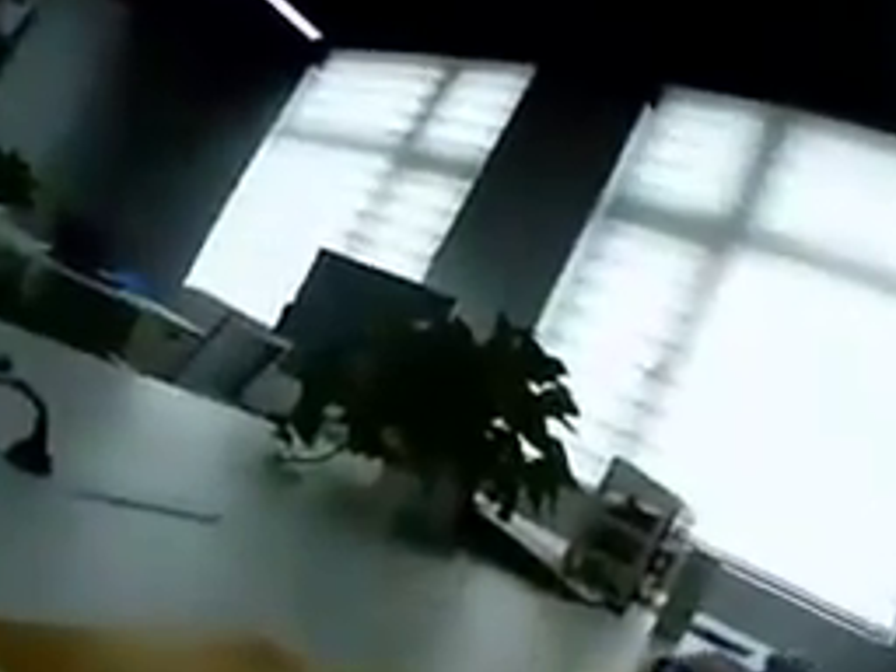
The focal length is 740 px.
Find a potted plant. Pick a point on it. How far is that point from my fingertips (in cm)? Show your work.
Where the fingertips would meet: pixel (429, 662), depth ≈ 12.4 cm
Potted plant: pixel (460, 411), depth ≈ 116.6 cm
Forward = object depth - fingertip depth = 116.6 - 12.4 = 104.2 cm
Right of the fingertips ≈ 2.9 cm
Down from the fingertips ≈ 0.1 cm
Distance = √(forward² + right² + down²) = √(104.2² + 2.9² + 0.1²) = 104.2 cm
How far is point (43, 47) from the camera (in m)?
4.188
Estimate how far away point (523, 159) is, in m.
3.571
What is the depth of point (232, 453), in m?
1.032
